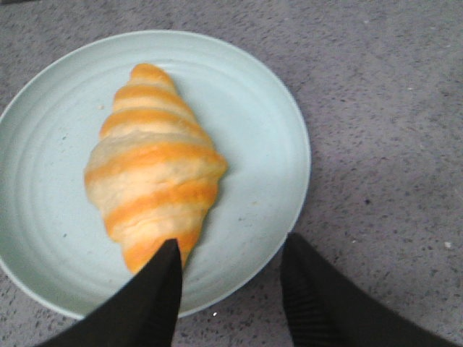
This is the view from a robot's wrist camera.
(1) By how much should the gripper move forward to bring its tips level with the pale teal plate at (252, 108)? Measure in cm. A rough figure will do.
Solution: 16 centimetres
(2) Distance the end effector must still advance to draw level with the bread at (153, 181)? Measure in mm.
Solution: 81 millimetres
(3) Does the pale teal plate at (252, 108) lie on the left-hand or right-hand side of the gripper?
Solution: right
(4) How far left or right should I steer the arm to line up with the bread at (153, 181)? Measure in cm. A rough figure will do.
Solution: left 4 centimetres
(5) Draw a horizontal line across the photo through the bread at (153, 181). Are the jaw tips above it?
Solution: no
